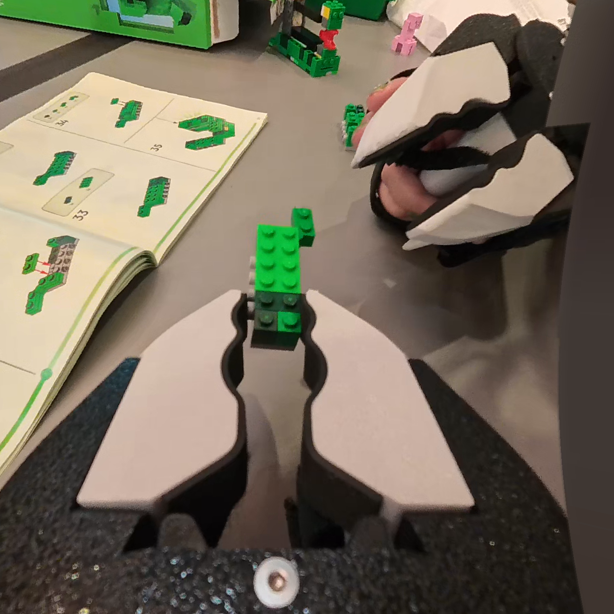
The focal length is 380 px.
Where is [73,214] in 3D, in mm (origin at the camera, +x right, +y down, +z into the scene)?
(-149, -58, 226)

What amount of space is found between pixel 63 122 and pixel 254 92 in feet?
0.579

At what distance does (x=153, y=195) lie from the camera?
0.817 ft

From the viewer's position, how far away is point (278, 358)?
18.8cm

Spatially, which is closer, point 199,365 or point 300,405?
point 199,365

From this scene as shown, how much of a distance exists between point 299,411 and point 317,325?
0.078 meters

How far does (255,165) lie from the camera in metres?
0.295

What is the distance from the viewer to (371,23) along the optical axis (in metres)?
0.556

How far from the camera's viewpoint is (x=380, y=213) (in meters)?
0.265

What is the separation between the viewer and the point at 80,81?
34.1cm

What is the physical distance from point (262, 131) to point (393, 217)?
0.494ft

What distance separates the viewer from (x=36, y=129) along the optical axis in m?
0.280

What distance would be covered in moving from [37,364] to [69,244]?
0.065 m

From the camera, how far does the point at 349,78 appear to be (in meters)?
0.426

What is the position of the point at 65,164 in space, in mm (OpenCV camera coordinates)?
(-175, -102, 258)

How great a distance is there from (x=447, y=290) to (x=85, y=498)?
221mm

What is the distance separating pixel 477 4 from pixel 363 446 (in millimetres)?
622

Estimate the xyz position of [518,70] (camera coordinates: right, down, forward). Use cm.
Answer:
(9.6, -10.8, 18.8)

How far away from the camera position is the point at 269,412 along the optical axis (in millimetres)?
169
